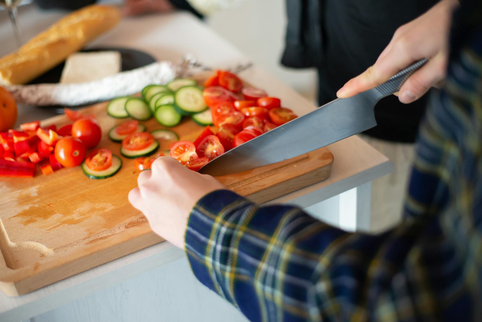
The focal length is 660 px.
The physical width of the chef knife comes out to 4.0 cm.
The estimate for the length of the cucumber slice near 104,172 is 4.7 cm.
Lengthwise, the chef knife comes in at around 29.4 cm.
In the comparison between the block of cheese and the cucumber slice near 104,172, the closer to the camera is the cucumber slice.
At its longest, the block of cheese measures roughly 9.6 cm.
